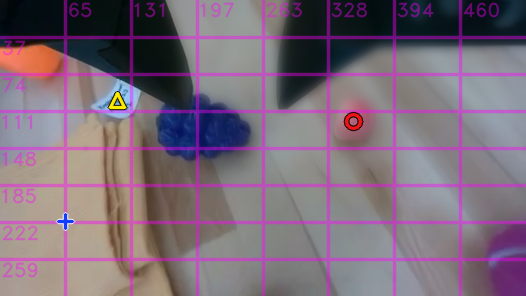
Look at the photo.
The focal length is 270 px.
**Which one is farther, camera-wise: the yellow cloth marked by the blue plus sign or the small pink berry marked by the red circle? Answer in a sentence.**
The farther one is the yellow cloth.

